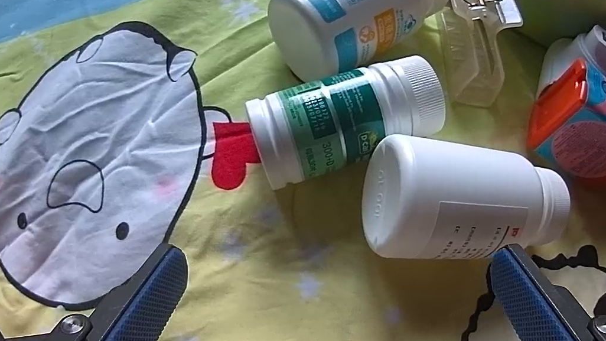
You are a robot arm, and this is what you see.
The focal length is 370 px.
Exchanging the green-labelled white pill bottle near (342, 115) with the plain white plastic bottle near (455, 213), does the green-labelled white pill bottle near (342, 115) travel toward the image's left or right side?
right
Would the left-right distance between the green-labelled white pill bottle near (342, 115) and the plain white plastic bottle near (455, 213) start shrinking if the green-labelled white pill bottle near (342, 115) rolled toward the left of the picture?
no
